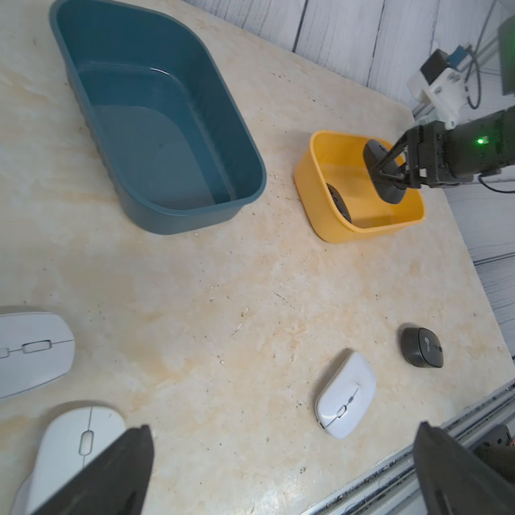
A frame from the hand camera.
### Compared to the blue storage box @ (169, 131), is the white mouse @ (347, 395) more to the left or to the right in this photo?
Right

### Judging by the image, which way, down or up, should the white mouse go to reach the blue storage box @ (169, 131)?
Up

